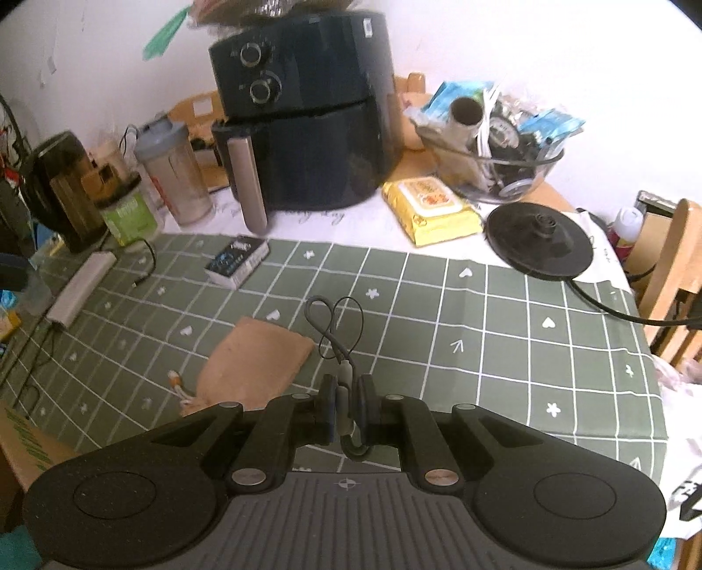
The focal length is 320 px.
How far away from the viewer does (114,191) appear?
41.5 cm

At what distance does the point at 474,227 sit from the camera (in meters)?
0.375

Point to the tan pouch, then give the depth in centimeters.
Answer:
(259, 364), 30.2 centimeters

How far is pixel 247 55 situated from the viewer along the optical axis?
312 mm

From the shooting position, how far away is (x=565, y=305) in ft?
0.998

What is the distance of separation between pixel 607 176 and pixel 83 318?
3.528 ft

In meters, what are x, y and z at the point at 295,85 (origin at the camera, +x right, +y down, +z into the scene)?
(-0.065, -0.277, 0.345)

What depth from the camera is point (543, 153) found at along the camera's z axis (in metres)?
0.328

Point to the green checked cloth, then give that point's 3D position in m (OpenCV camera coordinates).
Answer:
[505,351], at (0.150, 0.044, 0.283)

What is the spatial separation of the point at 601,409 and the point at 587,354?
60 mm

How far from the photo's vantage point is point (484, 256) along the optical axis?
14.55 inches

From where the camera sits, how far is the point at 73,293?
1.376ft

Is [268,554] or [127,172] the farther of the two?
[127,172]

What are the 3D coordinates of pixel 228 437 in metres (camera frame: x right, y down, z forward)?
(-0.029, 0.033, 0.073)

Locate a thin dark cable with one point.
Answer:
[335, 341]

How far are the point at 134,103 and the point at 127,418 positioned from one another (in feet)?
3.655

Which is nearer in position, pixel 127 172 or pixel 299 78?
pixel 299 78

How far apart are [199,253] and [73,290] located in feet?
0.845

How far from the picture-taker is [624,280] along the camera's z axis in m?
0.318

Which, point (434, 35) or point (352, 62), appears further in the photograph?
point (434, 35)
